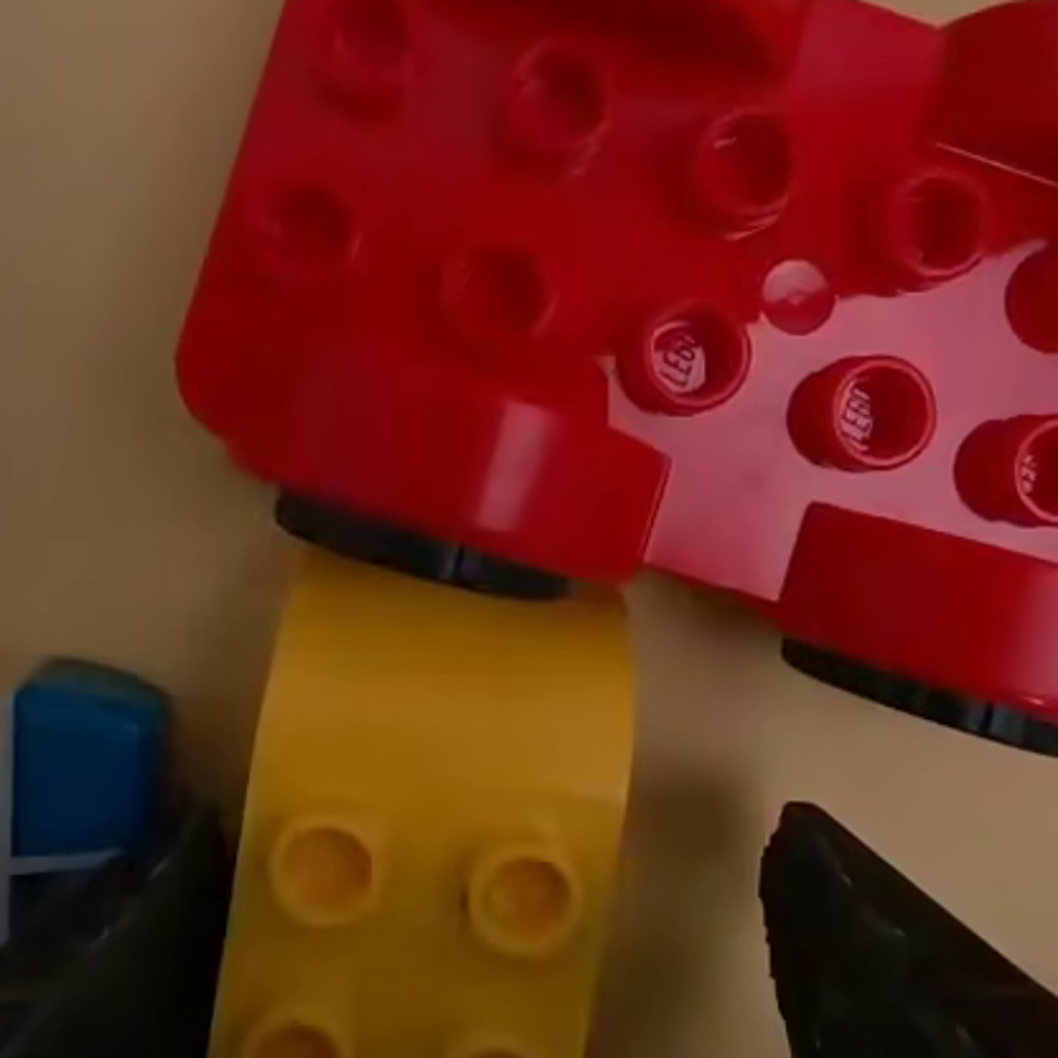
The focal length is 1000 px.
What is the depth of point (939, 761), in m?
0.107
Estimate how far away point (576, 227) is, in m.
0.081
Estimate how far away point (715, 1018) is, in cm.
10.6
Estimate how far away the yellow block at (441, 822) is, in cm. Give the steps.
Actual size: about 3.0 cm
Edges: (245, 797), (618, 845)
Size in the image = sqrt((618 - 245)^2 + (845 - 797)^2) = 376 px
Distance = focal length * actual size / size in the image = 1000 * 3.0 / 376 = 8.0 cm
